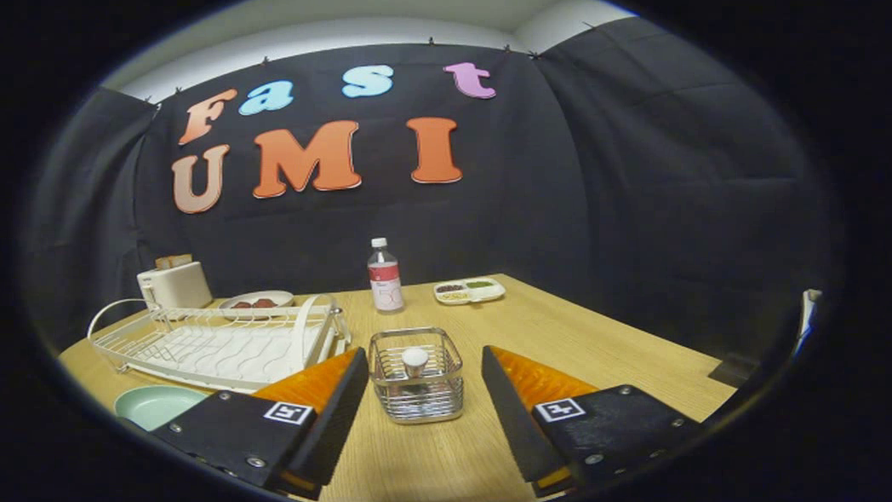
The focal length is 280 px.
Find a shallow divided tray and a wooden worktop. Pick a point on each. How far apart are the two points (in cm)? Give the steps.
Shallow divided tray: at (468, 289), depth ≈ 62.7 cm
Wooden worktop: at (614, 337), depth ≈ 31.2 cm
Difference across the image ≈ 17.3 cm
Depth difference = 62.7 - 31.2 = 31.5 cm
Total distance = √(difference across the image² + depth difference²) = √(17.3² + 31.5²) = 35.9 cm
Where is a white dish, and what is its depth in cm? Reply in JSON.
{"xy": [256, 302], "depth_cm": 62.1}
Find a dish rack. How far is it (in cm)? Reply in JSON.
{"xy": [220, 345], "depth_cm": 36.2}
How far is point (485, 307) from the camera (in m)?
0.54
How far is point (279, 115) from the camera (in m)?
0.72
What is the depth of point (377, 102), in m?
0.75
